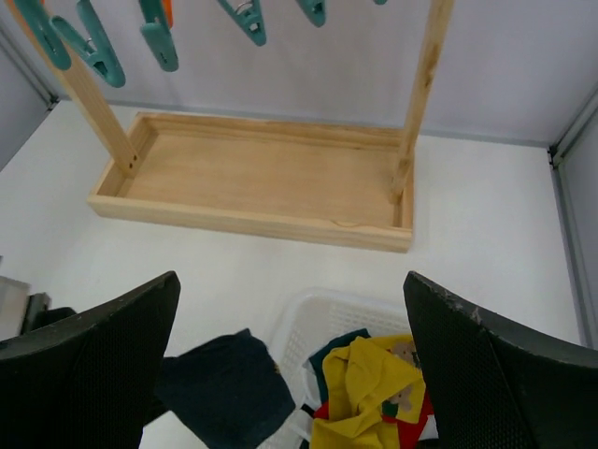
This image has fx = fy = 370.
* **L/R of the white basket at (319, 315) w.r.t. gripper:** right
